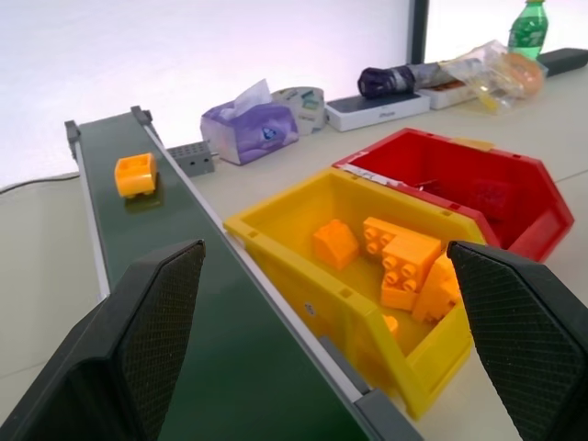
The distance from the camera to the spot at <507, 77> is 24.8 inches.
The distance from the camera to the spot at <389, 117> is 24.3 inches.
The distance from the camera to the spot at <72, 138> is 19.5 inches.
